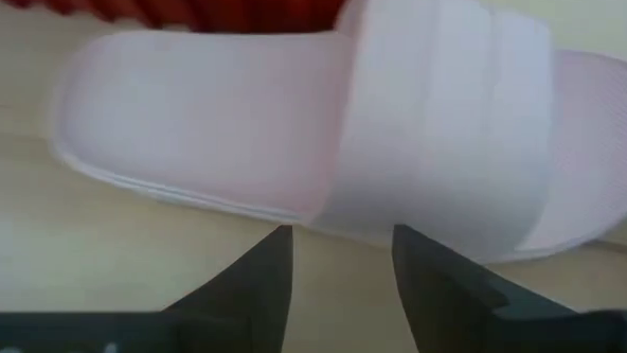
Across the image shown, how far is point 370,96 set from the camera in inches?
4.36

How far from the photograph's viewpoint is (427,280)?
8.1cm

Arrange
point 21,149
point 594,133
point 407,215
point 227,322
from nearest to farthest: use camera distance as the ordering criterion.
point 227,322
point 407,215
point 594,133
point 21,149

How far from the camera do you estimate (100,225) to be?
0.547 feet

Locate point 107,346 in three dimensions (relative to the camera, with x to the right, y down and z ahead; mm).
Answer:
(-21, 17, 35)

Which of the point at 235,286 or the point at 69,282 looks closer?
the point at 235,286

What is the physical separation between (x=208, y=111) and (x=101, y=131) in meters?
0.050

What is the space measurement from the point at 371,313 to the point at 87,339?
12.8cm

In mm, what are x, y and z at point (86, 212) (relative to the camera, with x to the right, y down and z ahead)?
(-112, 18, 169)

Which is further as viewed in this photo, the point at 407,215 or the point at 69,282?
the point at 69,282

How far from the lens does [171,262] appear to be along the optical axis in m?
0.159

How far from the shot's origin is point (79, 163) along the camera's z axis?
0.507ft

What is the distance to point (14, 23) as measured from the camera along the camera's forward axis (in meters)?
0.213

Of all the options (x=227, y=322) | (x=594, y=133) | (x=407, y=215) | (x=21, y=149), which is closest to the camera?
(x=227, y=322)

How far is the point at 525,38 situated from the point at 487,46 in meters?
0.017

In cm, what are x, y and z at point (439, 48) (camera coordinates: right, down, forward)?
(4.2, -4.3, 11.6)

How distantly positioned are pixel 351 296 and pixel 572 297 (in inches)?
3.63

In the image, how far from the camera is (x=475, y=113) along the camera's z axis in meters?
0.112

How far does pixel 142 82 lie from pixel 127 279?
0.308ft

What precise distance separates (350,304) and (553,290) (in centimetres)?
8.6

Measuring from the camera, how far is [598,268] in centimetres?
14.5

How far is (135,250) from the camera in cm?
16.2

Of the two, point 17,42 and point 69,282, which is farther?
point 17,42
